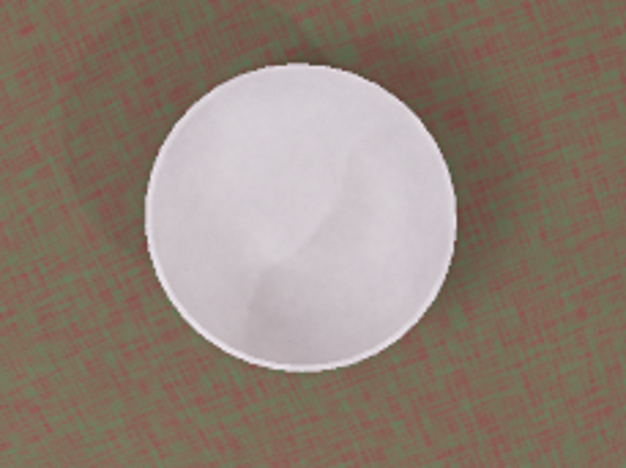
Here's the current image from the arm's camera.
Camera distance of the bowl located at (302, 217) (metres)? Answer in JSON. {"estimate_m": 0.361}
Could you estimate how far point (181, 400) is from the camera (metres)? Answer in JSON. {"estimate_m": 0.389}
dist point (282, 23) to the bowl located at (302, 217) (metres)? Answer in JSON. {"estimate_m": 0.097}
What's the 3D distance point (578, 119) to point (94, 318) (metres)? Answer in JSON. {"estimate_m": 0.277}
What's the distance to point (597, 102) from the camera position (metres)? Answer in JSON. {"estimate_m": 0.343}
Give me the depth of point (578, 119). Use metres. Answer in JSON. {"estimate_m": 0.345}
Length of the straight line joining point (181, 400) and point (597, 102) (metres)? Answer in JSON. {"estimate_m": 0.273}
